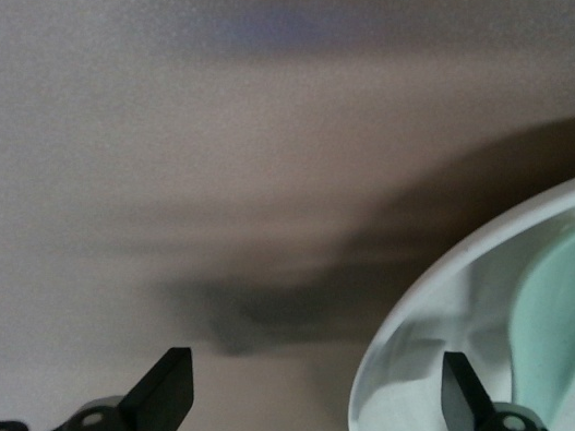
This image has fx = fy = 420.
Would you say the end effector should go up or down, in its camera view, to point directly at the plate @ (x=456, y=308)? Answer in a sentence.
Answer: To point right at the plate, the image-frame shift for the gripper is up.
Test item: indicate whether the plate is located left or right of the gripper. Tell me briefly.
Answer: The plate is positioned to the gripper's right.
